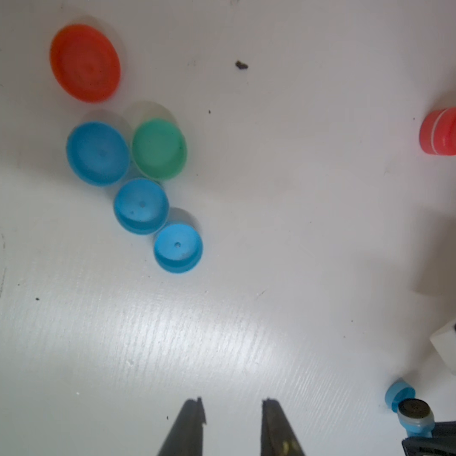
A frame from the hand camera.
Pushing the blue stamp near x=412, y=412 to the red cap near x=84, y=64 moves it, in depth from the camera, closer
Compared with the green cap near x=160, y=149, the blue stamp near x=412, y=412 is, in distance from the camera, farther.
Since the blue stamp near x=412, y=412 won't move, the green cap near x=160, y=149 must go to the right in the image to meet it.
In this picture, the green cap near x=160, y=149 is positioned, with respect to the red cap near x=84, y=64, to the right.
In image terms, the vertical direction the green cap near x=160, y=149 must move to reach the red cap near x=84, y=64 is up.
Considering only the image's vertical axis, the way the blue stamp near x=412, y=412 lies from the green cap near x=160, y=149 is down.
